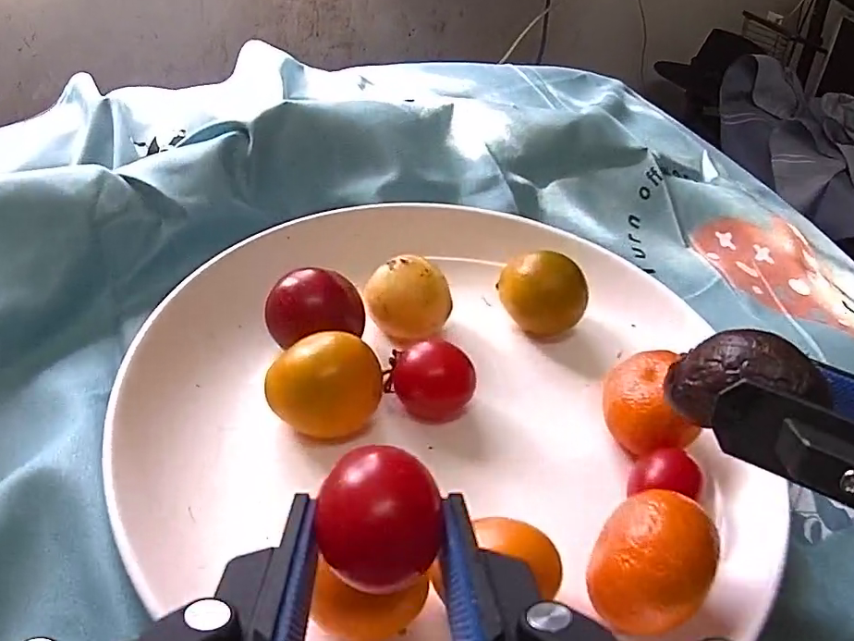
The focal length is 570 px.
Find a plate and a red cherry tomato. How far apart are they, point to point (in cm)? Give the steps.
Plate: at (202, 472), depth ~ 19.2 cm
Red cherry tomato: at (377, 513), depth ~ 11.0 cm
Difference in the image plane ~ 6.2 cm
Depth difference = 19.2 - 11.0 = 8.2 cm
Straight-line distance = sqrt(difference in the image plane**2 + depth difference**2) = sqrt(6.2**2 + 8.2**2) = 10.3 cm
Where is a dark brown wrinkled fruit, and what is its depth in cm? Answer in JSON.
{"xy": [732, 355], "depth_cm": 12.0}
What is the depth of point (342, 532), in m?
0.111
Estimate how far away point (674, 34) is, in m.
1.002
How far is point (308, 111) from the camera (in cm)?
29.7
